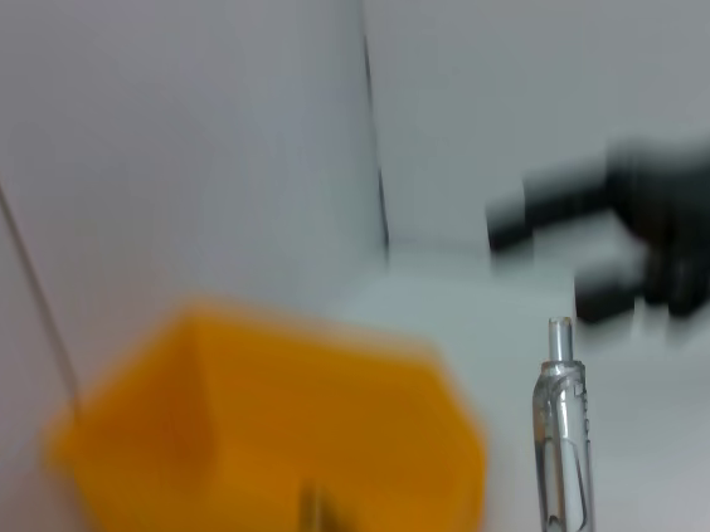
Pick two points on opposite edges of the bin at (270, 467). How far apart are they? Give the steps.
Actual size ≈ 25.1 cm
Edges: (49, 453), (484, 453)
Apparent size = 484 - 49 = 435 px
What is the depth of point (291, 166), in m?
0.634
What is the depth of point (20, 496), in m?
0.427
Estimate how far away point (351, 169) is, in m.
0.732
